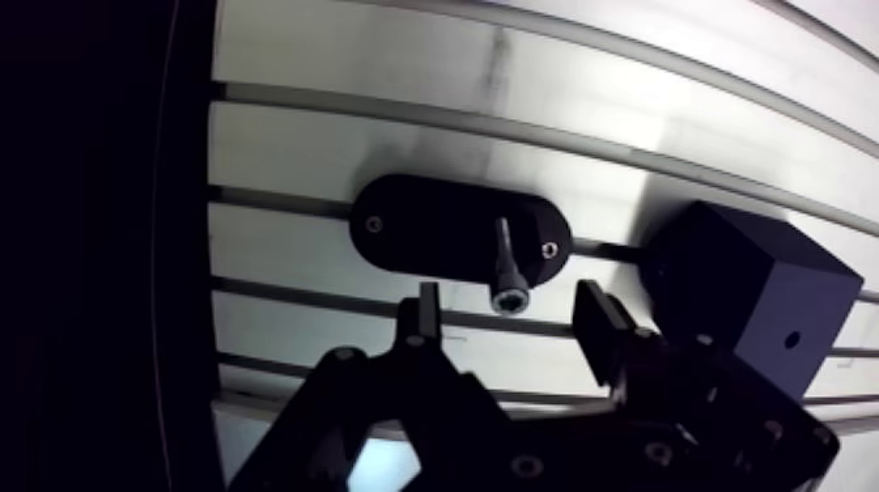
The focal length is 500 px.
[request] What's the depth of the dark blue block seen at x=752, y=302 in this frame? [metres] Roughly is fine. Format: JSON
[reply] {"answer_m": 0.18}
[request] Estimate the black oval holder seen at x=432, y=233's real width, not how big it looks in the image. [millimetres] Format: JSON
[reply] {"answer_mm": 43}
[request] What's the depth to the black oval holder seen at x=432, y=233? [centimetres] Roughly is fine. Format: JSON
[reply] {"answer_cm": 22}
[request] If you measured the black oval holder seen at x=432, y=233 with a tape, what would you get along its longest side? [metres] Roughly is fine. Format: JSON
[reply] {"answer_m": 0.10}
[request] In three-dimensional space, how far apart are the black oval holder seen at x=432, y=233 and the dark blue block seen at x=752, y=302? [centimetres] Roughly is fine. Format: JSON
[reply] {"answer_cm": 15}
